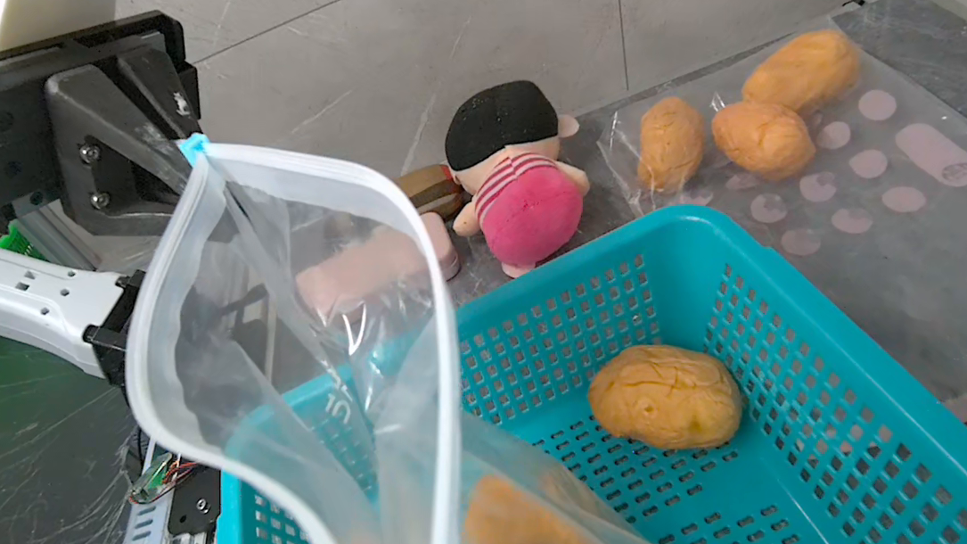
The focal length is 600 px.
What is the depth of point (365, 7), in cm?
64.6
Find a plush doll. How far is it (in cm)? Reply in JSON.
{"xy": [528, 191], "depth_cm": 51.3}
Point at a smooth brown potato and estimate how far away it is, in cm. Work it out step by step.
Pixel: (670, 132)
Endpoints: (669, 190), (674, 97)
Apparent size = sqrt((674 - 669)^2 + (190 - 97)^2) = 93 px
Physical size ≈ 8.2 cm
Depth = focal length * physical size / apparent size = 600 * 8.2 / 93 = 52.9 cm
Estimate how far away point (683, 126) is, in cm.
52.2
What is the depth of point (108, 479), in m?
0.550
